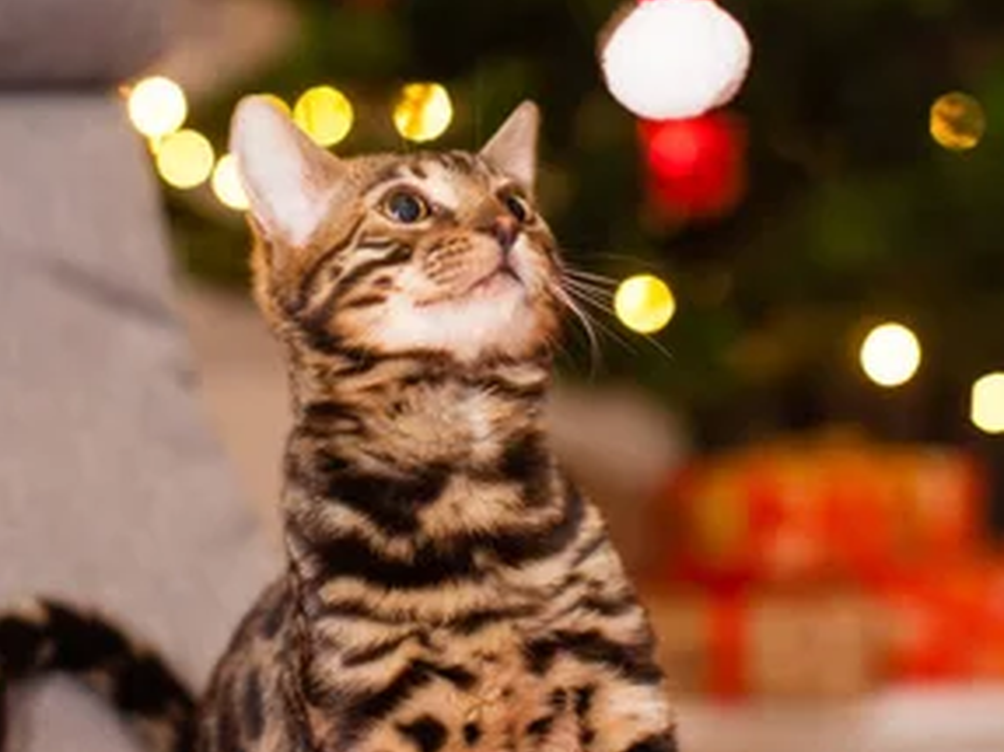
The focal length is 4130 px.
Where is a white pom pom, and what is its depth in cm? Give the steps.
Pixel: (676, 57)
Opposite edges: (603, 71), (750, 47)
Size in the image = sqrt((750 - 603)**2 + (71 - 47)**2) = 149 px
Real size ~ 5.4 cm
Depth = focal length * real size / size in the image = 4130 * 5.4 / 149 = 149.7 cm
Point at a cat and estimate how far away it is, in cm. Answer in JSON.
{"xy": [428, 687], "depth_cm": 157.2}
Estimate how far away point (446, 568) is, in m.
1.591
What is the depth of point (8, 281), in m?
1.926
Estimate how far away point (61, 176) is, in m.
1.966
